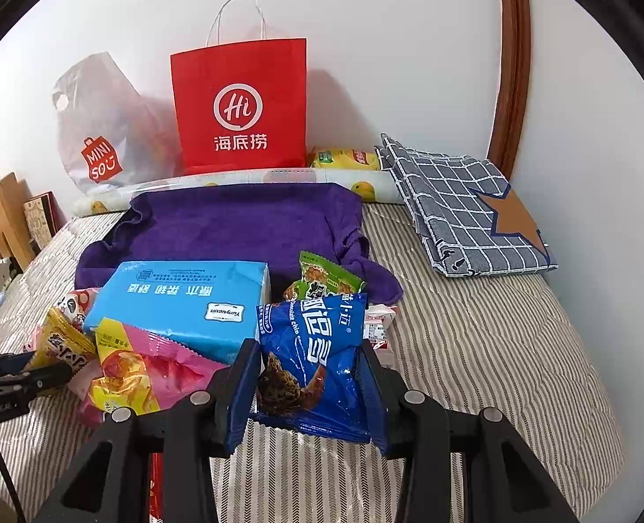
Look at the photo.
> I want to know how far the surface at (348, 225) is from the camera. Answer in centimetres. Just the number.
31.1
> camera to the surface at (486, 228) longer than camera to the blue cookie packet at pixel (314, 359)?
yep
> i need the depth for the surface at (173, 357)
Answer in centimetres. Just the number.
15.3
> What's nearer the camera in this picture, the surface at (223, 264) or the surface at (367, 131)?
surface at (223, 264)
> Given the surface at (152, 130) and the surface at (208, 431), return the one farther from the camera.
surface at (152, 130)
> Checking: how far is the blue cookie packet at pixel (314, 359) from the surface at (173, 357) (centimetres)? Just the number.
11.2
